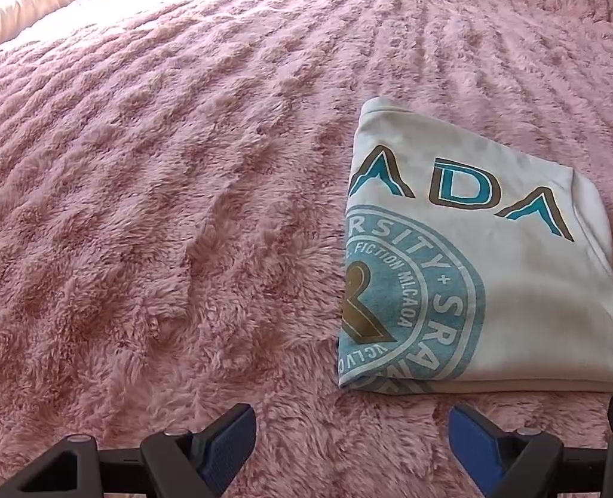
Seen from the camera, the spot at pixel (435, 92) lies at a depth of 58.9 cm.
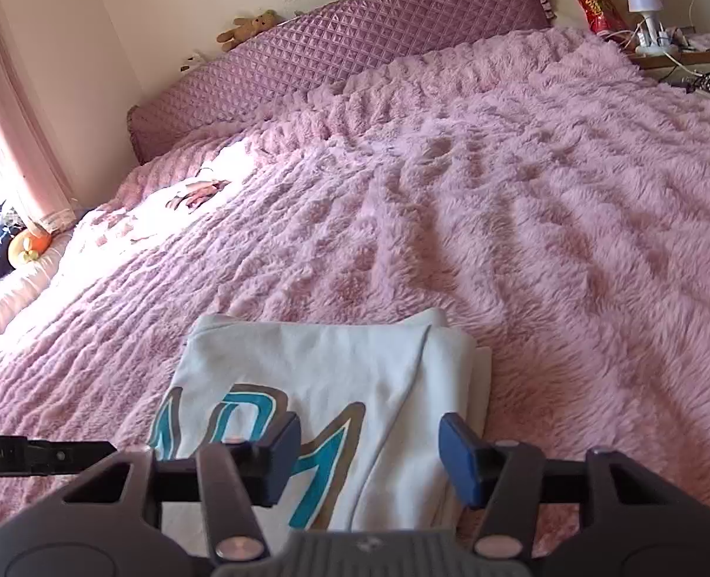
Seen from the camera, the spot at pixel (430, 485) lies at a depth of 18.8 cm.
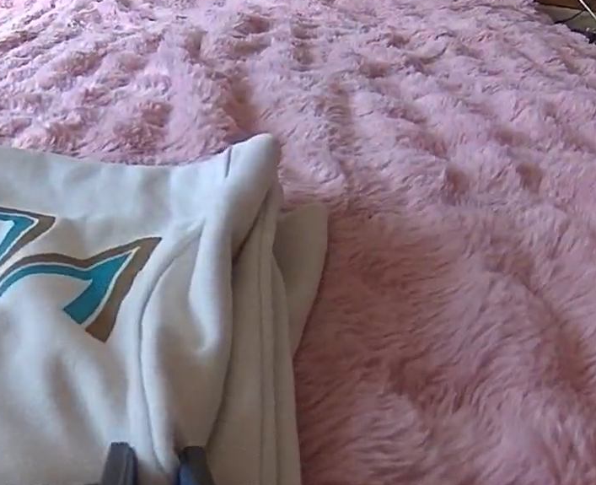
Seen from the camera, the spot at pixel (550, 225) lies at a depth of 32.8 cm.
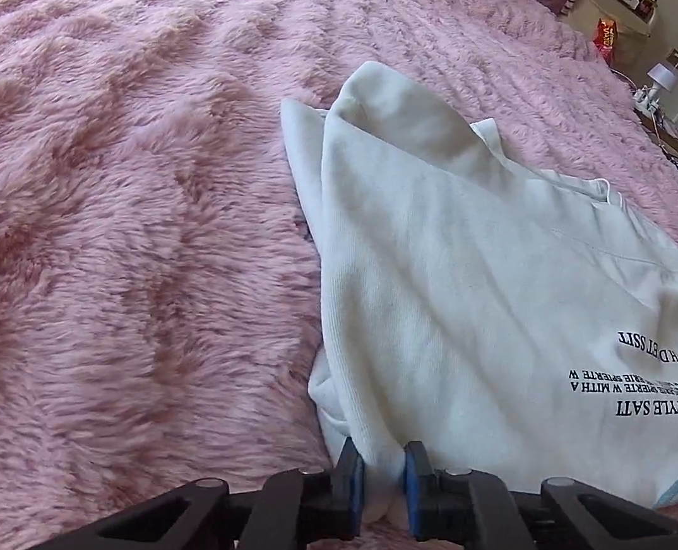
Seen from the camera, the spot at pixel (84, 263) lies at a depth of 16.8 cm.
